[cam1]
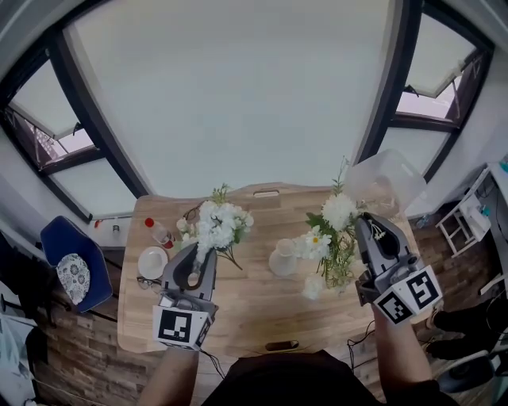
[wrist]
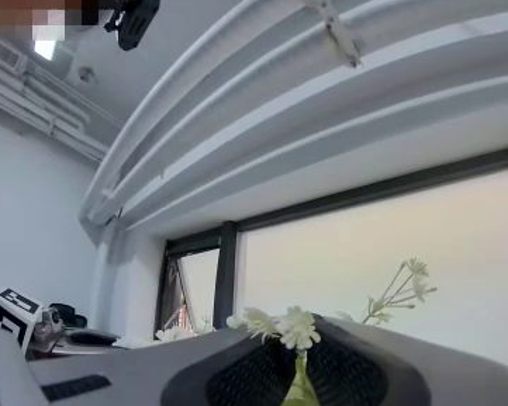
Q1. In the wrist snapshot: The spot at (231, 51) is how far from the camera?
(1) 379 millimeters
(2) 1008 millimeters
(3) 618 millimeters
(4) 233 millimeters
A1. 3

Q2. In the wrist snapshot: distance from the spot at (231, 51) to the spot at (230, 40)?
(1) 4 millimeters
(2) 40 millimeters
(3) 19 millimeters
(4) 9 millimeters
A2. 2

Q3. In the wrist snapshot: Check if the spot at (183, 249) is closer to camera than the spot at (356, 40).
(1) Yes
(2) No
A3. 2

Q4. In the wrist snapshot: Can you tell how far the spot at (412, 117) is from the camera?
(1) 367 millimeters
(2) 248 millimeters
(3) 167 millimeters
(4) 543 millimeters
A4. 4

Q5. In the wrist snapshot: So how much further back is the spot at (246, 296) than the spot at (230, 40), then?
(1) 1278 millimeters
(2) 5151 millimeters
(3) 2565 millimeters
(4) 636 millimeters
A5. 4

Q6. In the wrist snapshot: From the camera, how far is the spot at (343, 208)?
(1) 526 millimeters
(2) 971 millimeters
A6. 2

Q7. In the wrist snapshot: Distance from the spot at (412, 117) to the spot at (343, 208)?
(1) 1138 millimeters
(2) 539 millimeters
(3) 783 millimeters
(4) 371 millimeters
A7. 2

